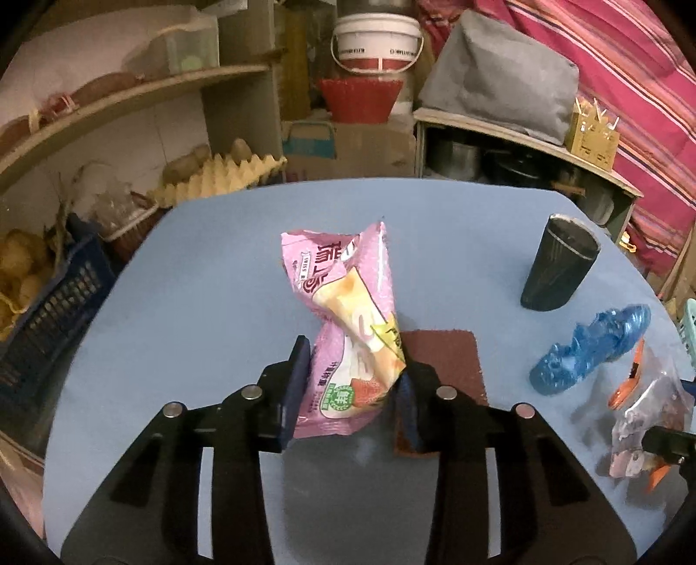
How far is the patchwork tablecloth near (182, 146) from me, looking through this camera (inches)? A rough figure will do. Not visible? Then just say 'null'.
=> null
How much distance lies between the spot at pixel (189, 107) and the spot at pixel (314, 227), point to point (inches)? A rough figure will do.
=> About 26 in, straight-line.
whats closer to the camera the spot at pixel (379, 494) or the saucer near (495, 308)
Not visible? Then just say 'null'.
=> null
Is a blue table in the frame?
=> Yes
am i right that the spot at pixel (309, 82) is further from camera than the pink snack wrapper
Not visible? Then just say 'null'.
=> Yes
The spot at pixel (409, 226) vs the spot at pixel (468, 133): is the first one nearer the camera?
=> Yes
